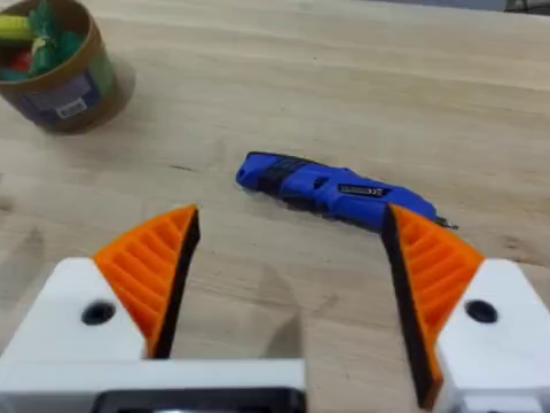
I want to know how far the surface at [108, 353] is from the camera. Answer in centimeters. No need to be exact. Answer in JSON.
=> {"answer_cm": 11}
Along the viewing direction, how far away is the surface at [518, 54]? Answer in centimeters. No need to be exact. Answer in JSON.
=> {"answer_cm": 44}
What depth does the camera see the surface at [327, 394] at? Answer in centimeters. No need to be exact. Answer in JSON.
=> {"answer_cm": 32}
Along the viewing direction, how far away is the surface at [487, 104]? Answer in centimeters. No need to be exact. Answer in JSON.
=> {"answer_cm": 42}
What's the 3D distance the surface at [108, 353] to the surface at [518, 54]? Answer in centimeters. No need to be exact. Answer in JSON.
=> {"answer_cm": 49}
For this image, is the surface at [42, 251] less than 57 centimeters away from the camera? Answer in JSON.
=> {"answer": true}
